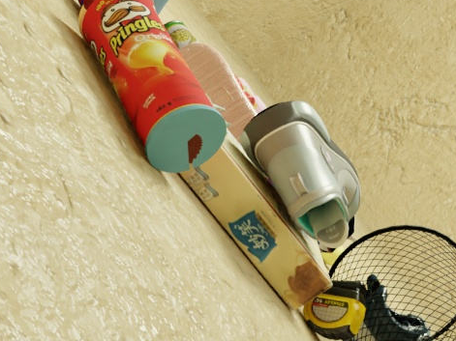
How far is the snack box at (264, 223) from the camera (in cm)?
99.5
